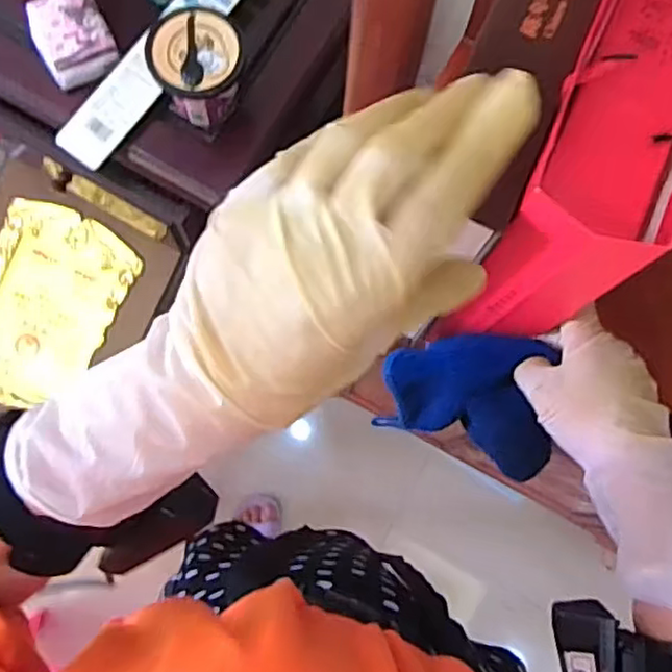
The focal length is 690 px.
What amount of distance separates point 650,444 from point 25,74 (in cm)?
55.1

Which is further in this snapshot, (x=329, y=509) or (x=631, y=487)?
(x=329, y=509)

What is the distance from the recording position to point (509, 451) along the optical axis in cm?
47.7

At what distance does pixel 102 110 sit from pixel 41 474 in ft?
1.232

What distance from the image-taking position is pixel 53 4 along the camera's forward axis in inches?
22.25

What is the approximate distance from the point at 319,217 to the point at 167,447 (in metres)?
0.103

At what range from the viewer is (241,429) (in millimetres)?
254

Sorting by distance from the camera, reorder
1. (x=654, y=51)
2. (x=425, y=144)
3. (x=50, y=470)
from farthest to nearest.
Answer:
(x=654, y=51), (x=50, y=470), (x=425, y=144)

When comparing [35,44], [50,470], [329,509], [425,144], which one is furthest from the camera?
[329,509]

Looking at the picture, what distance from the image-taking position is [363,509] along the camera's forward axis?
1.503 meters

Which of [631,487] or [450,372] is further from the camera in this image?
[450,372]

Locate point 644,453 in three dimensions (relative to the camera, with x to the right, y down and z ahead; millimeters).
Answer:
(165, 63, 371)

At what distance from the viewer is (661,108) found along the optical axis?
0.345m

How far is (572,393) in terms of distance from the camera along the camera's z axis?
1.294 ft

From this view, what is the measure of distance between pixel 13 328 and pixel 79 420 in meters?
0.540

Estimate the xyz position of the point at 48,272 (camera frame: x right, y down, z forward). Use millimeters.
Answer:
(-309, -68, 735)

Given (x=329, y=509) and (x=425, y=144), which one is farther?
(x=329, y=509)

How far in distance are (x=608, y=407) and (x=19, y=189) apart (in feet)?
2.065

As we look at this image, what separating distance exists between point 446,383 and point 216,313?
0.866ft

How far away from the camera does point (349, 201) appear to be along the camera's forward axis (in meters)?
0.219

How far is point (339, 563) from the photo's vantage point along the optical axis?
55.2 cm

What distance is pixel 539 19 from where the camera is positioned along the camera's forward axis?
346 millimetres

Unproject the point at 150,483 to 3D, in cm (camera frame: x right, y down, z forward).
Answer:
(-7.3, 5.8, 26.7)
